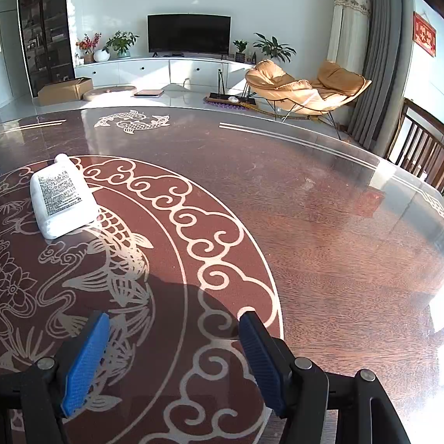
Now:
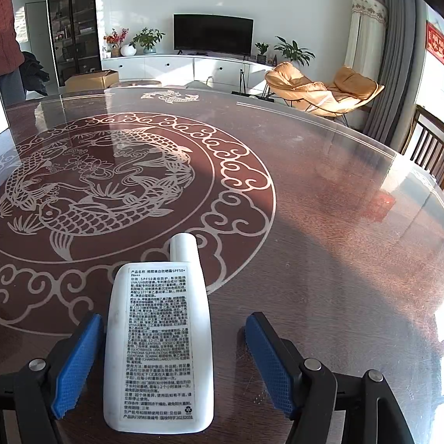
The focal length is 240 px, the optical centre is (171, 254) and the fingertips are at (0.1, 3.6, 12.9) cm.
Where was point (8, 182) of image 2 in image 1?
out of view
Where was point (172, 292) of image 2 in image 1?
out of view
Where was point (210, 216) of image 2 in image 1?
[179, 409]
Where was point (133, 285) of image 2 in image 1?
out of view
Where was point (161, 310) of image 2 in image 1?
out of view
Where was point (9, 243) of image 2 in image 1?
out of view
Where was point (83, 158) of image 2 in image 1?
[2, 262]
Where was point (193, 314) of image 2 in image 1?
out of view
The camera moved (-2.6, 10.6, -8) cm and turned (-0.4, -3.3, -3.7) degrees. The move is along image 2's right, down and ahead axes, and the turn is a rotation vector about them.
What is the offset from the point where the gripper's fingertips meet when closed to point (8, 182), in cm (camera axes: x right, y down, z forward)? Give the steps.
Match in image 1: out of view, so can't triangulate
Depth by eye: about 22.7 cm
Right of the camera: about -19.4 cm
Down from the camera: about -8.6 cm
From the fingertips = (right, down, depth) - fingertips = (-19.4, -8.6, 22.7) - (0.1, 3.6, 12.9) = (-19.5, -12.2, 9.8) cm
If I closed now, would that point be between the fingertips? no
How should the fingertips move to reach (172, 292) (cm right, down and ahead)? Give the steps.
Match in image 1: out of view, so can't triangulate
Depth by eye: about 11.8 cm
Right of the camera = (x - centre x) * depth / focal length = (172 - 171) * 11.8 / 240 = 0.0 cm
Down from the camera = (y - centre y) * depth / focal length = (292 - 254) * 11.8 / 240 = 1.9 cm
From the fingertips = (right, down, depth) - fingertips = (0.0, 1.9, 11.8) - (0.1, 3.6, 12.9) = (-0.1, -1.7, -1.1) cm
If I closed now, would that point be between the fingertips? no
